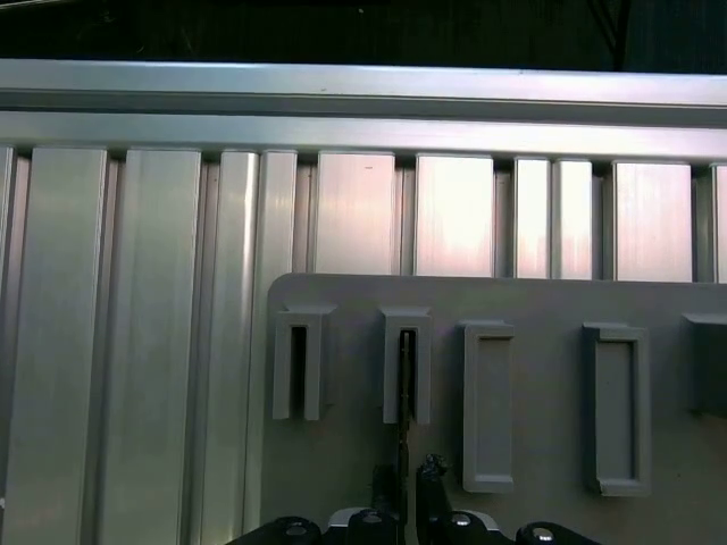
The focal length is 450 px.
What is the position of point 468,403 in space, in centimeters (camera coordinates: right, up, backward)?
(3.8, -4.4, -16.0)

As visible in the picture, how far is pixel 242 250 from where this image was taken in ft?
0.59

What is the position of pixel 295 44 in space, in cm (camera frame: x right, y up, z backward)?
(-14.4, 51.2, -98.0)

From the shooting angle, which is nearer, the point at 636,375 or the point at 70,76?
the point at 636,375

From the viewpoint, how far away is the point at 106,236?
0.590ft

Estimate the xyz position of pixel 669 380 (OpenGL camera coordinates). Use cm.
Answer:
(11.8, -3.9, -17.1)

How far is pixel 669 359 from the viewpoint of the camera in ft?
0.56

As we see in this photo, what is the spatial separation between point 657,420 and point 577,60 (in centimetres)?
104.6

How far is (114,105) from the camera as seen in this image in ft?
0.60

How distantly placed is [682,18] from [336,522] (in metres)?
1.33

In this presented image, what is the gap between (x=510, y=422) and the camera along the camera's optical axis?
16.1 centimetres

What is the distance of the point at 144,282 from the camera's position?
179mm

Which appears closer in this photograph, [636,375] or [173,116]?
[636,375]

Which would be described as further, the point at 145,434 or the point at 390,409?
the point at 145,434

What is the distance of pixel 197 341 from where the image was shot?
178 millimetres

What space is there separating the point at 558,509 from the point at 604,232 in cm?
11.0

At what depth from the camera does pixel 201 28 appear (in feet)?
3.21

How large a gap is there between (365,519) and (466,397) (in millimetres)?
59

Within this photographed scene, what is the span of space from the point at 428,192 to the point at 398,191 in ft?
0.04

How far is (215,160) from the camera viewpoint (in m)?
0.18

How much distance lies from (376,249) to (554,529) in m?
0.11
